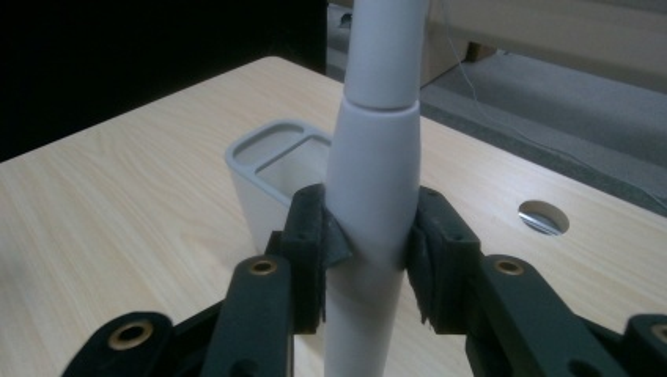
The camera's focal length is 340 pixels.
1. I wonder if the holder located at <268, 168> is further away from the camera than the point at <456, 63>.
no
2. camera to the point at <327, 96> distance pls
Use inches.
approximately 21.4 in
3. What distance is the point at <208, 66> from the camera at? Use inches.
approximately 45.0 in
4. Is the camera more than 80 in away from the point at <219, 60>?
no
5. Depth to the point at <62, 178>, please. Use inches.
approximately 16.2 in
6. Say the depth of the point at <216, 110>. Use inches.
approximately 20.4 in
7. how far away is the point at <95, 134> from the camera in this shot
Use inches.
approximately 18.7 in
8. What's the spatial distance between the point at <456, 63> and the holder located at <268, 168>? Use inches.
approximately 83.3 in
